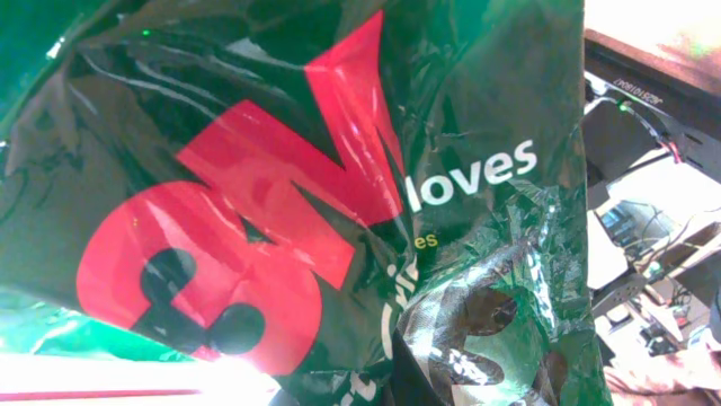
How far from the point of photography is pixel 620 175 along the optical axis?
1.051 feet

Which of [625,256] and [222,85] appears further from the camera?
[625,256]

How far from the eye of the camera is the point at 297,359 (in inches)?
2.51

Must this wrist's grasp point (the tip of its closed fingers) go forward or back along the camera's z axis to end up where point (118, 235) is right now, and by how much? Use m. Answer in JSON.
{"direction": "back", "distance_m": 0.039}

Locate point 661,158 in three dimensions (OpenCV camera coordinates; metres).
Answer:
(0.277, -0.039, 0.328)

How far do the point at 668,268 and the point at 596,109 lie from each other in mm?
263

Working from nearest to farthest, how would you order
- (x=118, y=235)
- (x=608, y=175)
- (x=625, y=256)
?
(x=118, y=235)
(x=608, y=175)
(x=625, y=256)

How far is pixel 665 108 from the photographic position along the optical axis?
29.1cm

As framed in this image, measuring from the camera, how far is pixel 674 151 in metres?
0.321

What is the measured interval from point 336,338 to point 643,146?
1.173 feet

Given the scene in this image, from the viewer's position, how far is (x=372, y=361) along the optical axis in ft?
0.224

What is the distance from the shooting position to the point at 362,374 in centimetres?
6.8

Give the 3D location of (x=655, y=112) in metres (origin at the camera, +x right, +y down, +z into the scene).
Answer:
(0.245, -0.074, 0.298)

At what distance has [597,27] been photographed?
0.332 m

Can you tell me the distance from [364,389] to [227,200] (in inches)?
1.67

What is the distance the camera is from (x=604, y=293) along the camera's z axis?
18.58 inches

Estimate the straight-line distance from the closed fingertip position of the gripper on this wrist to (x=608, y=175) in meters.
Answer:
0.318

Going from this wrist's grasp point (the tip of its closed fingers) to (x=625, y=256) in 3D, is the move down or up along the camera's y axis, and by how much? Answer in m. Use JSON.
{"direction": "down", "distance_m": 0.031}

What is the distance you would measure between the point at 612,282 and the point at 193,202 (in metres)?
0.543

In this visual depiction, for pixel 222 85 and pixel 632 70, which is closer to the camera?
pixel 222 85

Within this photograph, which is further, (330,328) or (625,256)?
(625,256)

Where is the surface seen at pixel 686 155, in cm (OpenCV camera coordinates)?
(28.6, -4.0, 31.4)

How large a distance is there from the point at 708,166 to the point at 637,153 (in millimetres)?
53

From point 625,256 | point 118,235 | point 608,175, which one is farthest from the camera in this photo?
point 625,256

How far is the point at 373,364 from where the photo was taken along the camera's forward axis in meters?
0.068

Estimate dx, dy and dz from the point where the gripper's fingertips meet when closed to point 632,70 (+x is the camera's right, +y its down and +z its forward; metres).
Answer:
(0.243, -0.150, 0.224)
